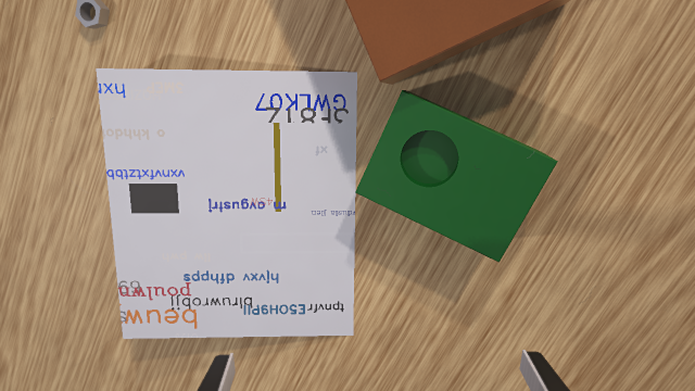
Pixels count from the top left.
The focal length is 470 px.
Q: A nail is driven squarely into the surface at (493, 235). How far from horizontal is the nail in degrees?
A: 90
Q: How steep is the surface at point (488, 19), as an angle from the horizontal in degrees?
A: 0
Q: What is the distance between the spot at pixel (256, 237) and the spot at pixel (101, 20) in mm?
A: 130
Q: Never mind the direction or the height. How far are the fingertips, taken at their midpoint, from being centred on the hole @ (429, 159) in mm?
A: 50
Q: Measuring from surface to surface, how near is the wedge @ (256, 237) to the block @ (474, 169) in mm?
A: 5
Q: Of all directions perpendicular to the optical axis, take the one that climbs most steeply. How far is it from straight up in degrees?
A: 73
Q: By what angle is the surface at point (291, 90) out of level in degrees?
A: 14
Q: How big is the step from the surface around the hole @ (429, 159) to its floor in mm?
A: 7
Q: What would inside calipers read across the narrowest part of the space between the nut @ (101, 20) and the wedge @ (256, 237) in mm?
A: 26
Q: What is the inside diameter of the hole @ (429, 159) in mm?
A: 23
